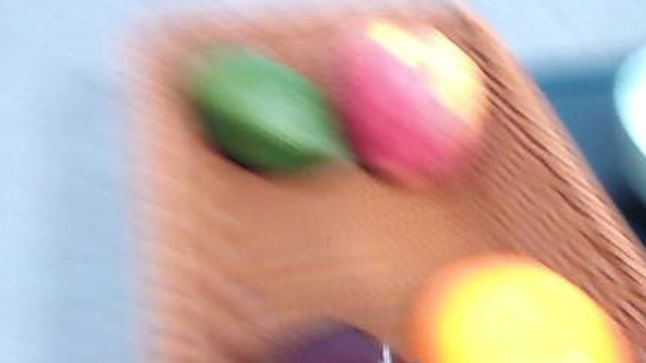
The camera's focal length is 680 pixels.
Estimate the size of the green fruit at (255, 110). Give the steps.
Actual size ≈ 10.2 cm
Edges: (186, 72), (344, 160)
Size in the image = √((344 − 186)² + (160 − 72)²) = 181 px
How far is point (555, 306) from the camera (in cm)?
25.9
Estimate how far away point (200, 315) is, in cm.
25.7
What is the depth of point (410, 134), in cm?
33.7
